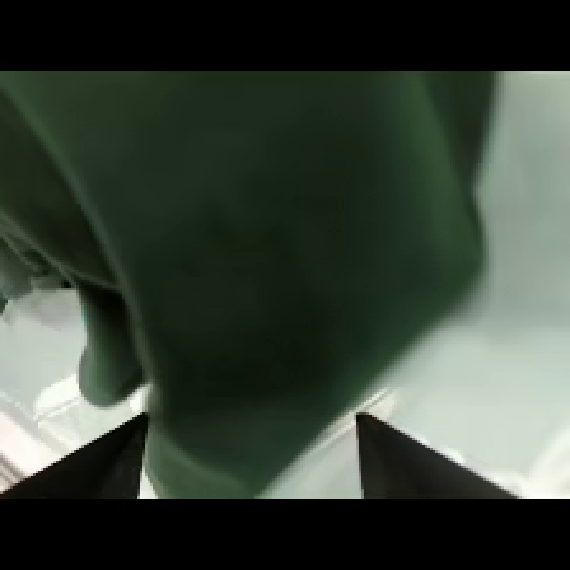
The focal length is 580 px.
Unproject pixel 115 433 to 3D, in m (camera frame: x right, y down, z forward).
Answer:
(-0.039, 0.035, 0.174)

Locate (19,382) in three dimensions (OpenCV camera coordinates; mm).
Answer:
(-166, 48, 425)

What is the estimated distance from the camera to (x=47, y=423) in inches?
16.24

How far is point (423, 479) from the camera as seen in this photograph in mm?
144

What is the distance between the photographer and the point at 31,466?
453 mm

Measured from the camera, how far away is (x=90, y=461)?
0.497 feet

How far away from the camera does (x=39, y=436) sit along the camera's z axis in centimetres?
42.9

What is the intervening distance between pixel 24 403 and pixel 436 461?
34.9 centimetres

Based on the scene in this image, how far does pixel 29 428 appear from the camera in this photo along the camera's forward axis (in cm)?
43.6

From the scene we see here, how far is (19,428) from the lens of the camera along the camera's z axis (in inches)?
17.66

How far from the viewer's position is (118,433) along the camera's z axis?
0.571ft

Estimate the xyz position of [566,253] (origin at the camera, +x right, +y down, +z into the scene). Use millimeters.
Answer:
(80, -16, 148)

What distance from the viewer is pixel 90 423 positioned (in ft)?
1.208
